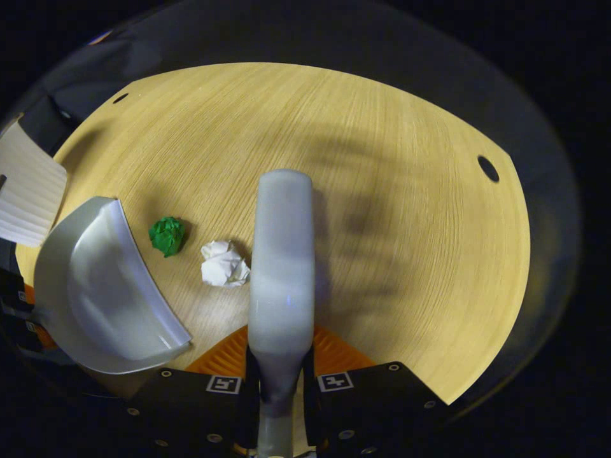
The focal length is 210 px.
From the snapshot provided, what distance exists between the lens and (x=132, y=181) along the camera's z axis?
17.1 centimetres

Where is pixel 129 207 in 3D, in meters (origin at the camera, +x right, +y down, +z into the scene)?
(-0.193, -0.030, 0.162)

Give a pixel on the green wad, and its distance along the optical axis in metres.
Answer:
[167,236], 0.139 metres

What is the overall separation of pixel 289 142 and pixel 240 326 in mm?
204

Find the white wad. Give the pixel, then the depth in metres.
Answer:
(223,264), 0.134 metres

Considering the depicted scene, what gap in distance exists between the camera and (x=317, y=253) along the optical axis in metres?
0.164

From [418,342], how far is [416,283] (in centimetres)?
6.8

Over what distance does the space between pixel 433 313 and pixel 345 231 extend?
0.131 metres

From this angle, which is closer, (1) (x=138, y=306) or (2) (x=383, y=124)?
(1) (x=138, y=306)

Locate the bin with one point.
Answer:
(25, 190)

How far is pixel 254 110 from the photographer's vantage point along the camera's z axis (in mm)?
209

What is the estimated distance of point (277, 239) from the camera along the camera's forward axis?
0.369 ft

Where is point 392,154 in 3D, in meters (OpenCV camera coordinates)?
(0.100, -0.092, 0.199)

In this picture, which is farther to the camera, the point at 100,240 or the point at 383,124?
the point at 383,124

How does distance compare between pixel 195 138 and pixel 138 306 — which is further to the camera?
pixel 195 138

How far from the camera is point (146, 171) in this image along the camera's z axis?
177 mm

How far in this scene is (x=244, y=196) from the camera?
0.174m

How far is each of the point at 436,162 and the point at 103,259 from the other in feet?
1.369

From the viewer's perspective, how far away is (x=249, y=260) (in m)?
0.157

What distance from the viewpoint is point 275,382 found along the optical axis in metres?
0.092
